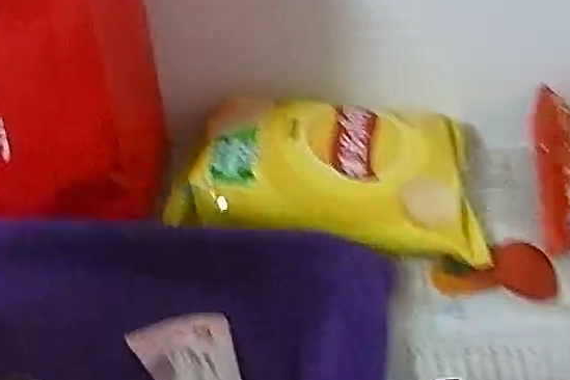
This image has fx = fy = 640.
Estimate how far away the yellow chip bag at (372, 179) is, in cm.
38.9
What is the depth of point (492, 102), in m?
0.433
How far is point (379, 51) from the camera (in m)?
0.413
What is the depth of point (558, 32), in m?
0.390
